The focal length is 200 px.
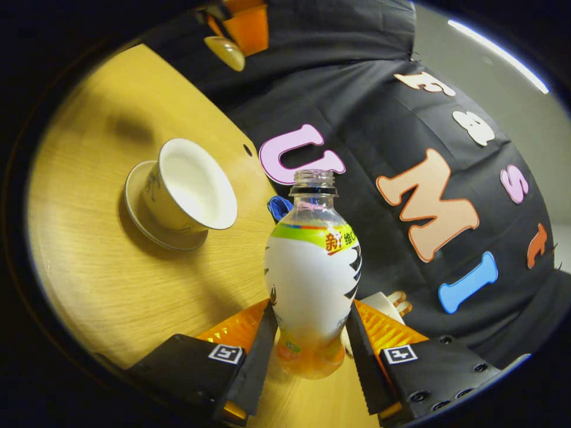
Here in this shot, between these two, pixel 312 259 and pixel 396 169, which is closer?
pixel 312 259

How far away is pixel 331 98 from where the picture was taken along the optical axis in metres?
0.745

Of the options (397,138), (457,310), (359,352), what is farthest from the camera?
(397,138)

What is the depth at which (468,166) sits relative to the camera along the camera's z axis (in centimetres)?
47.8

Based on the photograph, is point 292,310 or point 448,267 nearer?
point 292,310

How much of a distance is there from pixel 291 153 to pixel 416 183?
1.675ft

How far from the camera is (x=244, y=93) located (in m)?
0.798

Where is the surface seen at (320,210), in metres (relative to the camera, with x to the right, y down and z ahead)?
(0.020, -0.003, 0.107)

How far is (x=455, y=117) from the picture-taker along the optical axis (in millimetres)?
521

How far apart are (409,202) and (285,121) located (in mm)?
667

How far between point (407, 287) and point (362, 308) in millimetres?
559

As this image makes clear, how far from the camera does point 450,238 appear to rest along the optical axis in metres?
0.467

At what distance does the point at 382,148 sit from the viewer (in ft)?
2.047

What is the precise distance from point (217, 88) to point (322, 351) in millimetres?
1061

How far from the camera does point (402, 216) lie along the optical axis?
1.819ft

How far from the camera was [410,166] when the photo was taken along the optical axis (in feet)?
1.880

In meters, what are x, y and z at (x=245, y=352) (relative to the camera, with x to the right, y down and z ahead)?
(-0.022, 0.072, 0.065)

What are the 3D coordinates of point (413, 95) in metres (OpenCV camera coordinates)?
(0.602, -0.696, 0.613)

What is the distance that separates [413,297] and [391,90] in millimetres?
1067

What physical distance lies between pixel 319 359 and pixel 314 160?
28.02 inches

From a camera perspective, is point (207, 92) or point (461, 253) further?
point (207, 92)

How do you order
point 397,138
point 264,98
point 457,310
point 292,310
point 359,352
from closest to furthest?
point 359,352 < point 292,310 < point 457,310 < point 397,138 < point 264,98

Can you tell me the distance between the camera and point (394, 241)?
55.0cm
